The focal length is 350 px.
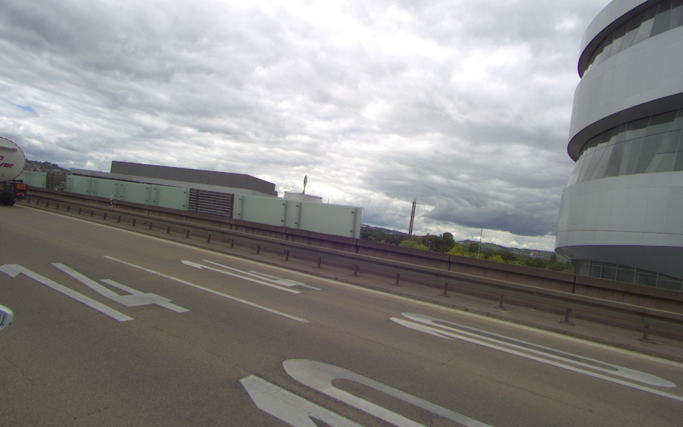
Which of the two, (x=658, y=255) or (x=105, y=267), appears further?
(x=658, y=255)

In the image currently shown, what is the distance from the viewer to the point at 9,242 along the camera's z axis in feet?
28.1

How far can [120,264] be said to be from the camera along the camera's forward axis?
305 inches

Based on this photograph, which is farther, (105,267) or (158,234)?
(158,234)

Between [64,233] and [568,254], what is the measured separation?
53.4m

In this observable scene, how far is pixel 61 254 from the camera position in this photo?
310 inches

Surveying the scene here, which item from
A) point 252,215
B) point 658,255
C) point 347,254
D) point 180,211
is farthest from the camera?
point 658,255

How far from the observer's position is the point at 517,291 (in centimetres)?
791

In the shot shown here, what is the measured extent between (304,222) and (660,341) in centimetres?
991

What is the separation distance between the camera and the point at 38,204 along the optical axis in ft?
71.5

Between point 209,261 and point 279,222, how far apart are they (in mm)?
3917

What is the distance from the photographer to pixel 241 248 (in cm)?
1344

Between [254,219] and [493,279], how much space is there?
9048mm

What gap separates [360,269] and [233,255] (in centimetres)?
423

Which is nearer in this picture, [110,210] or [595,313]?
[595,313]

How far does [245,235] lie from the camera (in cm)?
1227

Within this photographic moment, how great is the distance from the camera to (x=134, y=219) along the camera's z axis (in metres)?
15.9

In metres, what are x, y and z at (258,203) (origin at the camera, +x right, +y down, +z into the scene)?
(-3.34, -0.75, 13.92)

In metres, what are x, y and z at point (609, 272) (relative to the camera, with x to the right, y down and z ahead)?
(30.28, 5.41, 39.97)

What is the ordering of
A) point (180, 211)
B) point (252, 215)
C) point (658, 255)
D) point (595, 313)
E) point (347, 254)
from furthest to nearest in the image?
point (658, 255) > point (180, 211) > point (252, 215) > point (347, 254) > point (595, 313)

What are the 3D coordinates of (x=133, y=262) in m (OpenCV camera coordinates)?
(-4.86, 0.89, 8.13)

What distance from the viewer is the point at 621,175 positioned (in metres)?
38.0

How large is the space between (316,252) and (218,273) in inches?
130
